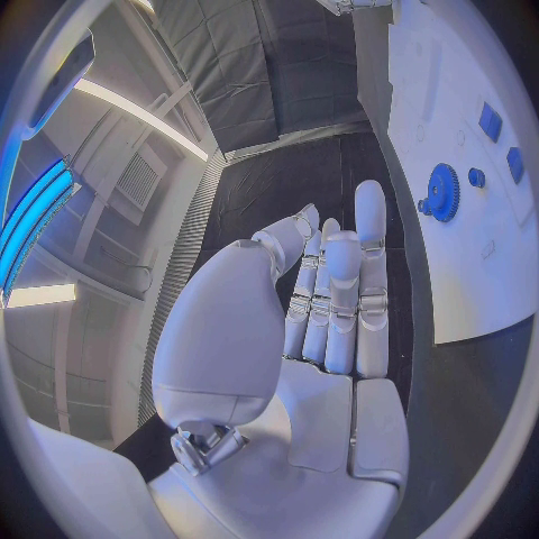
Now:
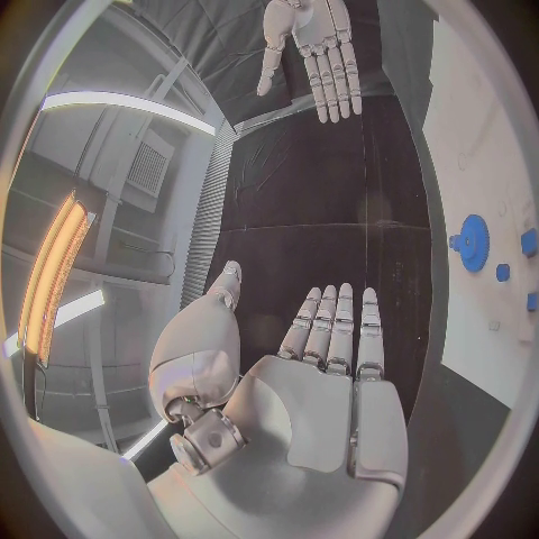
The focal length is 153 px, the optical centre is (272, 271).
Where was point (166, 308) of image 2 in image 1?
[138, 324]
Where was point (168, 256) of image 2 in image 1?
[147, 271]
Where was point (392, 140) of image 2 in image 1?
[368, 171]
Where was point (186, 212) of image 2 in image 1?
[170, 231]
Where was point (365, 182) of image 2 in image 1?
[342, 208]
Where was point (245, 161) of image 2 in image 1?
[231, 187]
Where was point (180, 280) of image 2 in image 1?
[155, 296]
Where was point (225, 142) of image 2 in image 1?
[215, 168]
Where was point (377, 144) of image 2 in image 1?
[355, 174]
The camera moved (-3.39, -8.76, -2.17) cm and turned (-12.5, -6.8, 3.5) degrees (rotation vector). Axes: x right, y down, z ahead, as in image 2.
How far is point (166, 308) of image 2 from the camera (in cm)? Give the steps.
Match in image 1: (138, 324)
Lens distortion: too large to triangulate
Estimated depth ≈ 139.7 cm
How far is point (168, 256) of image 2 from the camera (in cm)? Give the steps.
Match in image 1: (147, 271)
Lens distortion: too large to triangulate
Estimated depth ≈ 142.2 cm
